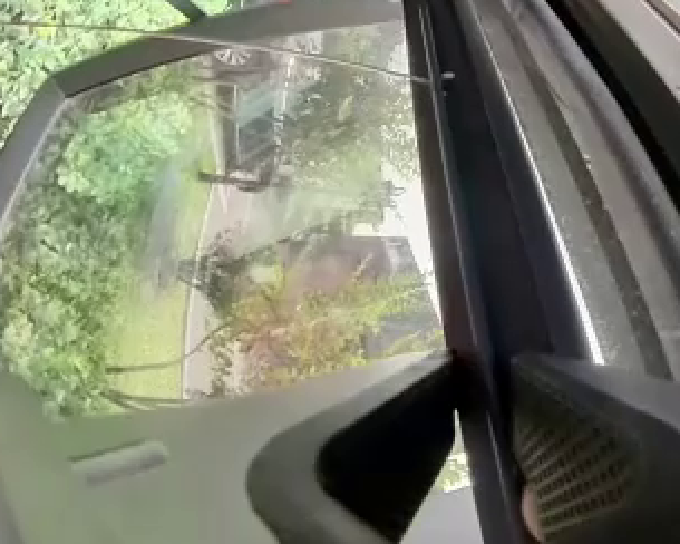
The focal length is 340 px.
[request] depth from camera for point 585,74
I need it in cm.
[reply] Around 18.9 cm.
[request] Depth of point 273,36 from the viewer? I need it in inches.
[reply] Around 16.5 in.
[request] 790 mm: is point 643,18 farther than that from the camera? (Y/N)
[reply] N.
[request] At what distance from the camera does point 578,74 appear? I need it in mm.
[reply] Around 192 mm.
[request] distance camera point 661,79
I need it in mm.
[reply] Around 147 mm.
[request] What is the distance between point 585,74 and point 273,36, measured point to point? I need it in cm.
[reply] Around 40.9 cm.
